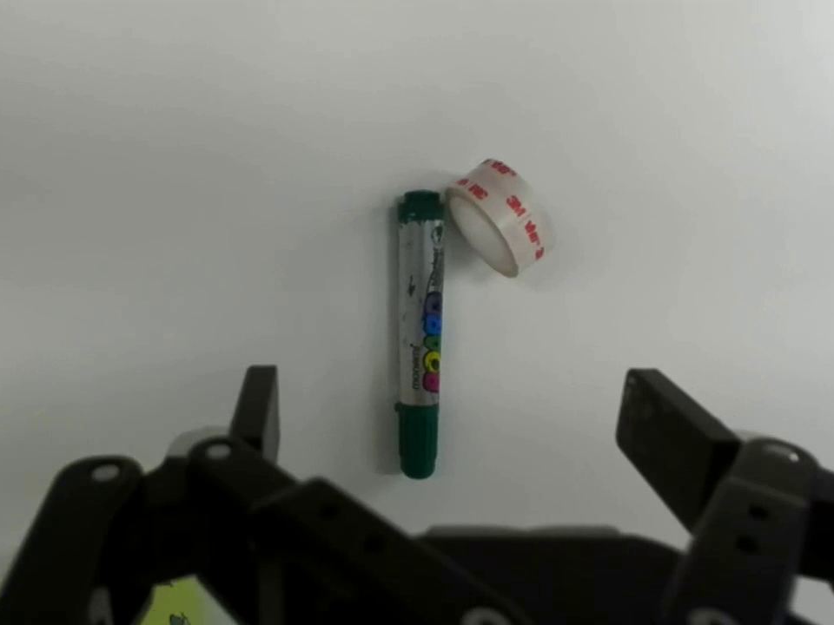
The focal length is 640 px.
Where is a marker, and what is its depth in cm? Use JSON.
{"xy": [420, 215], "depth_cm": 24.7}
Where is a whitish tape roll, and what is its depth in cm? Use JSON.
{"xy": [498, 215], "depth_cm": 22.9}
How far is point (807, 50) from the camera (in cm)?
28.2
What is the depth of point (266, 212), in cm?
25.8
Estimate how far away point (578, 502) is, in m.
0.297
